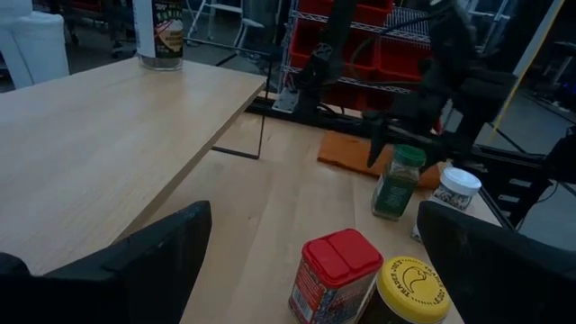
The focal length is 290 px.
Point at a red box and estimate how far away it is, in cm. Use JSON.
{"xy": [340, 264], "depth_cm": 24.0}
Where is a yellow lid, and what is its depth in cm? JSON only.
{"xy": [410, 287], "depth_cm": 19.9}
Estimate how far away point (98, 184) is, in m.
0.18
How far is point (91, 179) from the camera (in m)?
0.18
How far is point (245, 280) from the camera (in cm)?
30.9
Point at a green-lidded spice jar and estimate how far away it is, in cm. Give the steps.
Pixel: (399, 179)
Edge pixels: (381, 216), (415, 147)
Size in the image = √((415 - 381)² + (216 - 147)²) = 77 px
Actual size ≈ 11.2 cm
Depth = focal length · actual size / size in the image = 290 · 11.2 / 77 = 42.2 cm
